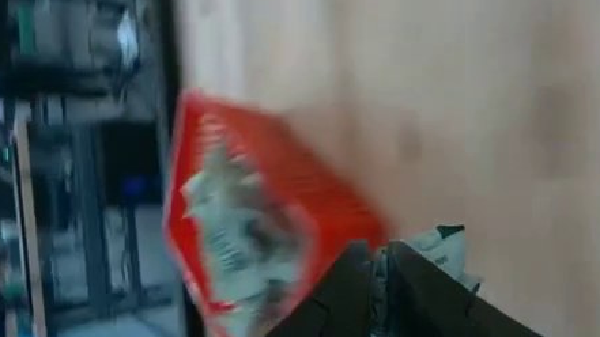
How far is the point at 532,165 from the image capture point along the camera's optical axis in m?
0.152

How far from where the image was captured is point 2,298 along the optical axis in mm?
2822

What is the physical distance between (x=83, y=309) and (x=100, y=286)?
18.7cm

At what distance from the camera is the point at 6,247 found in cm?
284.8

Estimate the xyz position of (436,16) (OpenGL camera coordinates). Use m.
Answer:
(0.059, 0.065, -0.186)

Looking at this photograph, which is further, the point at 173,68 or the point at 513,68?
the point at 173,68

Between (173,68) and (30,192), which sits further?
(30,192)

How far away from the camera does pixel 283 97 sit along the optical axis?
0.289 metres

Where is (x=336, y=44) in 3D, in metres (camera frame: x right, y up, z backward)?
(0.021, 0.068, -0.242)

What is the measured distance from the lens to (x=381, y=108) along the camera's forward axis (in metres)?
0.215

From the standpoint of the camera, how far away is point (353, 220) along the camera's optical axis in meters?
0.200

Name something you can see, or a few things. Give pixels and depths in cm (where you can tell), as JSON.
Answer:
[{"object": "sachet", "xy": [449, 241]}, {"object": "basket", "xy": [306, 193], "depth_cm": 20.4}]

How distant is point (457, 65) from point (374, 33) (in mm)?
54

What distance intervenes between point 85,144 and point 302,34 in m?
2.675

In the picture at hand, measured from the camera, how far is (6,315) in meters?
2.794

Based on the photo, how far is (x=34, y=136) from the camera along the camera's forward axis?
2.672m

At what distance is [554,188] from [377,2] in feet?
0.403

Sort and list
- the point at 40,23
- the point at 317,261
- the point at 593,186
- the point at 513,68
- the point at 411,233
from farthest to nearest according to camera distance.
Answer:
the point at 40,23, the point at 411,233, the point at 317,261, the point at 513,68, the point at 593,186
